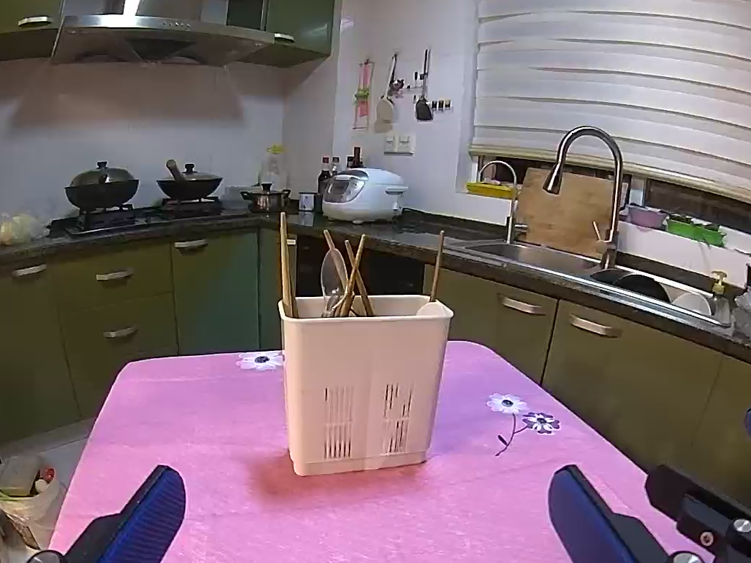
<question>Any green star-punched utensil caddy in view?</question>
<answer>nope</answer>
<question>So how far away from us is the cream plastic utensil caddy in this picture, in mm? Just the number.</question>
<answer>379</answer>
<question>Find the distance between the dark counter at 540,281 and the camera. Answer in mm. Just the number.</question>
<answer>973</answer>
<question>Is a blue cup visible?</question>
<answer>nope</answer>
